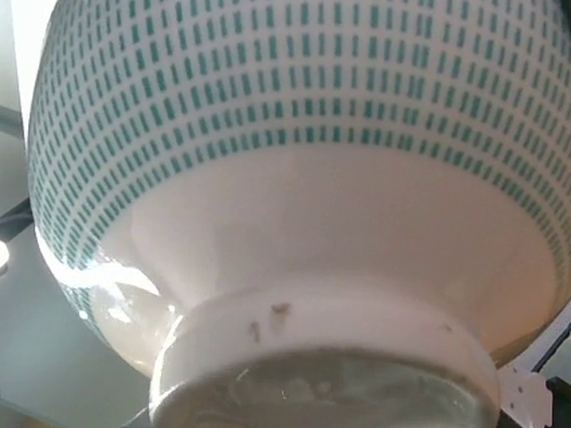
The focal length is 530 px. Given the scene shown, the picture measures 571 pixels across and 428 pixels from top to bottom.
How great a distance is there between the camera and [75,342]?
51.64 inches

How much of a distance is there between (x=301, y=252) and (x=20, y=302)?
1.408 meters

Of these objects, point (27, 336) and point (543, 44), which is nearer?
point (543, 44)

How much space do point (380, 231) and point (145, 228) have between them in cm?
3.0

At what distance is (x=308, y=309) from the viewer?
57 millimetres

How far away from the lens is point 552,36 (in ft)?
0.213

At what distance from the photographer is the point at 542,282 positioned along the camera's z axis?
7.8cm

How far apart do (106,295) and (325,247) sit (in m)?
0.039

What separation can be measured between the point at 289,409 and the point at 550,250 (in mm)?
44

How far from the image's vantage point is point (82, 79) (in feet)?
0.226

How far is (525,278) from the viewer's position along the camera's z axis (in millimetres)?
75

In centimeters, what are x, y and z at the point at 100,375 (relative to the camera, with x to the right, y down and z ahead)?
(-47.3, 41.3, 135.6)

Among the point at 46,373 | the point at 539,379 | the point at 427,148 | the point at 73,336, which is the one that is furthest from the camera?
the point at 46,373

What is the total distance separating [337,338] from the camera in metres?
0.055

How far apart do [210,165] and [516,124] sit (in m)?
0.038

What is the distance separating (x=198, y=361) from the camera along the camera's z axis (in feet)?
0.200

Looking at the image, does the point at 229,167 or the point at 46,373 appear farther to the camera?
the point at 46,373

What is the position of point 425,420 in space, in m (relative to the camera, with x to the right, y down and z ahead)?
(0.019, 0.028, 0.070)

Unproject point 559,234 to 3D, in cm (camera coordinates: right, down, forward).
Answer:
(4.0, 0.3, 7.4)

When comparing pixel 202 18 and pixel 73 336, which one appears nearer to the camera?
pixel 202 18

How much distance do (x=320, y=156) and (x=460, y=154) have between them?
0.056 ft

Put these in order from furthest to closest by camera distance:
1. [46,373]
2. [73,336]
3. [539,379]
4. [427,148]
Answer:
[46,373] > [73,336] > [539,379] > [427,148]

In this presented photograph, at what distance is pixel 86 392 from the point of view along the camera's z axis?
56.20 inches
